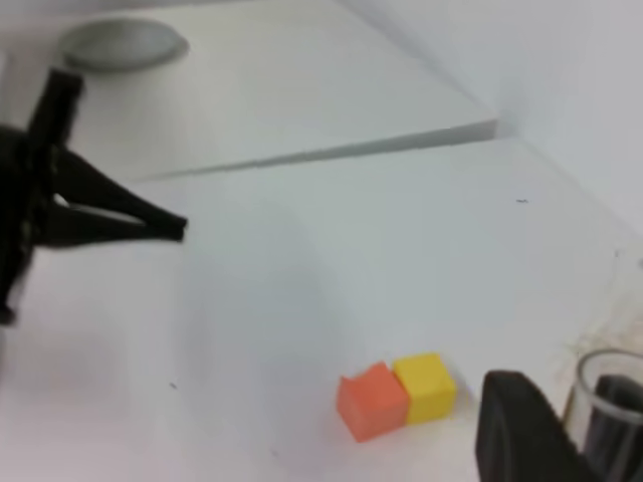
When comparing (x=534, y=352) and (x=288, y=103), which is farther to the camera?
(x=288, y=103)

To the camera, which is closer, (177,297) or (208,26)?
(177,297)

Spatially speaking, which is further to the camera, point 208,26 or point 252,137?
point 208,26

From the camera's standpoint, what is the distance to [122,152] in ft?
2.425

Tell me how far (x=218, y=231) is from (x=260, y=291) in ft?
0.331

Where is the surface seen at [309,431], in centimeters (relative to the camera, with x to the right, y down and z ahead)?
(-0.1, 12.1, 43.0)

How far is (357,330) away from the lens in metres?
0.512

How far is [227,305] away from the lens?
529 mm

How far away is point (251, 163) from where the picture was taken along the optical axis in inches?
29.00

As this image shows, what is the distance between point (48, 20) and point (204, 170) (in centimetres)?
59.3

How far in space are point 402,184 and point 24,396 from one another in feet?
1.455

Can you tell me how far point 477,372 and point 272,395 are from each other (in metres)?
0.163

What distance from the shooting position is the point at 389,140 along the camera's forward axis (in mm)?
800

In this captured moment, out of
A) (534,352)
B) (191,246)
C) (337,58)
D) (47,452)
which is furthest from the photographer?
(337,58)

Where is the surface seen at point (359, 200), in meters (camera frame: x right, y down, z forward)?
(0.053, -0.065, 0.672)

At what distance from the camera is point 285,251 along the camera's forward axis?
1.944 ft

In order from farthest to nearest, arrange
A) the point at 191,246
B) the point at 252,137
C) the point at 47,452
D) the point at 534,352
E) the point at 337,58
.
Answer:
the point at 337,58 > the point at 252,137 > the point at 191,246 > the point at 534,352 > the point at 47,452

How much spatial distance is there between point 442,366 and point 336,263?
0.577 feet

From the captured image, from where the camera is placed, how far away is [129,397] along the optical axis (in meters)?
0.446

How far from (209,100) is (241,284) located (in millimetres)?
404

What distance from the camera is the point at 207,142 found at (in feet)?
2.528

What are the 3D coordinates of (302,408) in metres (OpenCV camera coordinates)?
(-0.006, 0.109, 0.447)

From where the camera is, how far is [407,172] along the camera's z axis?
0.721m
